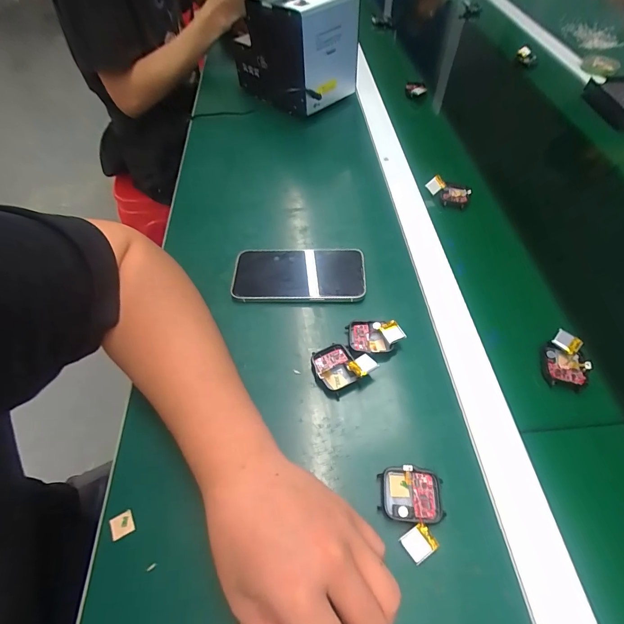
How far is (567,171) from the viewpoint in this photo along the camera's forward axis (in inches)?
48.10

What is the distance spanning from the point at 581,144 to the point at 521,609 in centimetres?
134.8

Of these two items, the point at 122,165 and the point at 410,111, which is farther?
the point at 122,165

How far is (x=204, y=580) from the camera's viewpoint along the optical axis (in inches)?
9.85

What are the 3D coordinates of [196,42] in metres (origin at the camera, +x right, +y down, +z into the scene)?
(-0.250, -0.583, 0.772)

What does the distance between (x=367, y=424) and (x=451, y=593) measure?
0.408 feet

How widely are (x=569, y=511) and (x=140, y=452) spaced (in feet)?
3.92

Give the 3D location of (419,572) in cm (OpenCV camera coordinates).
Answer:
(7.5, 18.2, 25.0)

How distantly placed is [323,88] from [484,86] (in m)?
0.93

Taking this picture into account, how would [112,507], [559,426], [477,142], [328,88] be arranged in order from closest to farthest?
[112,507] < [328,88] < [559,426] < [477,142]

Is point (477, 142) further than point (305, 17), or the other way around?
point (477, 142)

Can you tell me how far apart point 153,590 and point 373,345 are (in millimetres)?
251

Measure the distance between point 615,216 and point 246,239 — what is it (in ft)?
5.39

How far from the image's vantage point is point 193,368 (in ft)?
0.89

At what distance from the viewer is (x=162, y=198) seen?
98.5 centimetres

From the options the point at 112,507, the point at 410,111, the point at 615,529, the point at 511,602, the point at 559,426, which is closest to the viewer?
the point at 511,602

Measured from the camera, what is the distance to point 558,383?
0.33m

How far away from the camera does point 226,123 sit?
2.080 feet

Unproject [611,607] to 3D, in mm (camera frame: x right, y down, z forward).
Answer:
(690, 681, 823)

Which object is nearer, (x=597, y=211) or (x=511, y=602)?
(x=511, y=602)

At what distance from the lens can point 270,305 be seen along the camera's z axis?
38.8 cm

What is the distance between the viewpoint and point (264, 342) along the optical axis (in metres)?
0.36

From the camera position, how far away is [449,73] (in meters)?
1.21
